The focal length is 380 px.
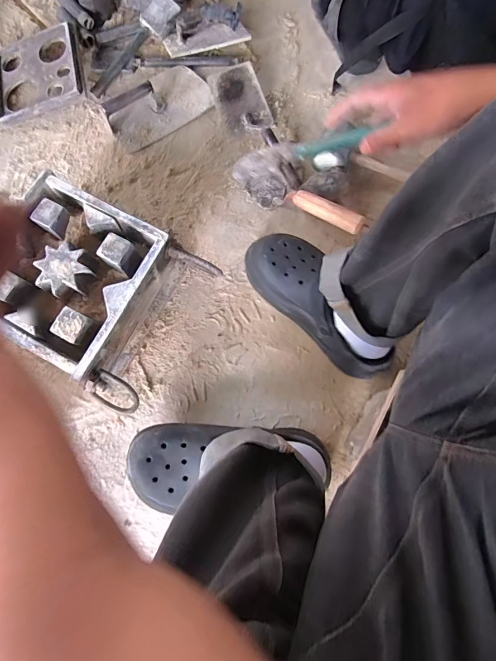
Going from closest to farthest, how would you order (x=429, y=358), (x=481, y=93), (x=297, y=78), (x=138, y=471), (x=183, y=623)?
(x=183, y=623), (x=481, y=93), (x=429, y=358), (x=138, y=471), (x=297, y=78)

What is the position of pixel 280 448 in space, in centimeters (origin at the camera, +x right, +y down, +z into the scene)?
(3.1, 12.4, 45.6)

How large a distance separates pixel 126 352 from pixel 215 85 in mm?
533

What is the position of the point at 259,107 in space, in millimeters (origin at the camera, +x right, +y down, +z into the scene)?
(22, -459, 716)

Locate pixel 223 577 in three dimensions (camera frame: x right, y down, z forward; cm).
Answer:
(-1.9, 15.3, 27.5)

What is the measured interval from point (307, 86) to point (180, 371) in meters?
0.660

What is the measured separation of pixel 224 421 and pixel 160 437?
4.45 inches

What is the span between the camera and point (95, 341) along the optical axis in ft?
1.603

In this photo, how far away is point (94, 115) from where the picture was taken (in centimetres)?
66.3

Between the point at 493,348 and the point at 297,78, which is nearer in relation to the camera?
the point at 493,348

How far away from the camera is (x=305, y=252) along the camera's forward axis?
2.007 feet

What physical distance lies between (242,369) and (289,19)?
0.789 m

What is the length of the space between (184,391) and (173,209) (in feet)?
1.060

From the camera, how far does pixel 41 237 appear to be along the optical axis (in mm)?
546

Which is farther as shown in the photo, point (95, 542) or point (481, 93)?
point (481, 93)

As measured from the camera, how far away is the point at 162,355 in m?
0.626

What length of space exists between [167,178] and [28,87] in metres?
0.352

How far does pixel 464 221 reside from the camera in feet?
0.985

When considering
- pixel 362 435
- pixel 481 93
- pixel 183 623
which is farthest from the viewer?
pixel 362 435

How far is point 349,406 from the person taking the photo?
0.638m

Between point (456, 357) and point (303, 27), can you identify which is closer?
point (456, 357)

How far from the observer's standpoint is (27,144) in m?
0.649

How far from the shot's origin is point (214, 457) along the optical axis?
1.482 feet
